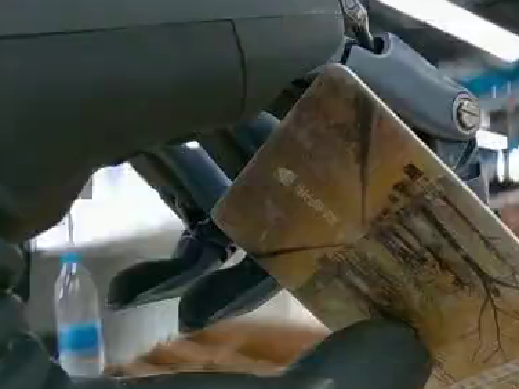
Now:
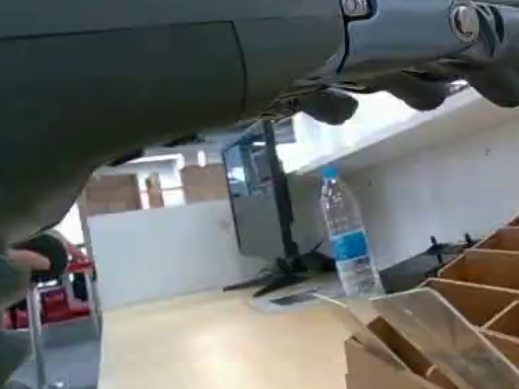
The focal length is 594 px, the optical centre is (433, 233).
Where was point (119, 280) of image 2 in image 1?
out of view
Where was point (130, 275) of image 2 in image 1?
out of view
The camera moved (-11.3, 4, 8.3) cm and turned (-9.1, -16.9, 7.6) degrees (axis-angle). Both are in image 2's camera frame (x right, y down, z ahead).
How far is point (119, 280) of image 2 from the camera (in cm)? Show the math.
Match in image 1: out of view, so can't triangulate
Estimated depth: about 149.3 cm
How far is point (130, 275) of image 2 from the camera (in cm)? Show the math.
Match in image 1: out of view, so can't triangulate
Estimated depth: about 150.5 cm
